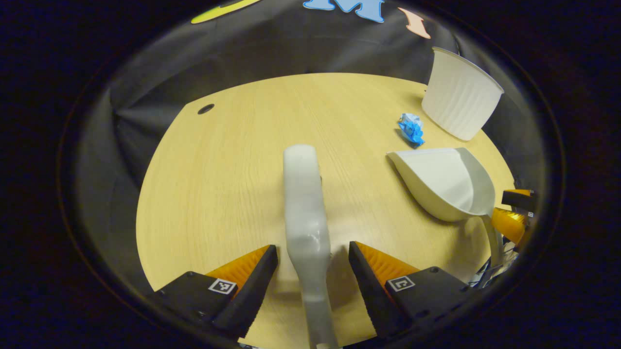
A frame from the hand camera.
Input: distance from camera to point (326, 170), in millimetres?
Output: 218 millimetres
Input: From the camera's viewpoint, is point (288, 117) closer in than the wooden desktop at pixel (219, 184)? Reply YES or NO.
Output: NO
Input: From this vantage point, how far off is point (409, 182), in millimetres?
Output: 181 millimetres
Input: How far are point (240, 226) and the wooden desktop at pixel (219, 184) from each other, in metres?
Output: 0.08 metres
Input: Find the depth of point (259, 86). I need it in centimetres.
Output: 41 centimetres
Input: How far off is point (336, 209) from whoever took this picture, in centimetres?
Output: 18 centimetres
